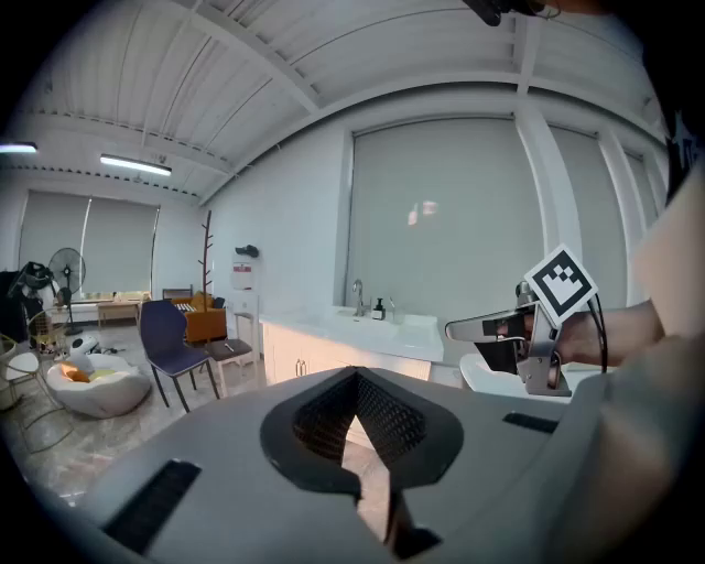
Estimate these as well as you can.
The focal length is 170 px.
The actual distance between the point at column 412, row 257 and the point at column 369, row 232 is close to 0.42 meters.
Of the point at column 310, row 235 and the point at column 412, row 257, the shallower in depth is the point at column 412, row 257.
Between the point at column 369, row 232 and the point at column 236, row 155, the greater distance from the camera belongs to the point at column 236, row 155.
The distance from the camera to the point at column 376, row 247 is 1.35 meters.
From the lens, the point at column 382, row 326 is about 1.04 meters away.
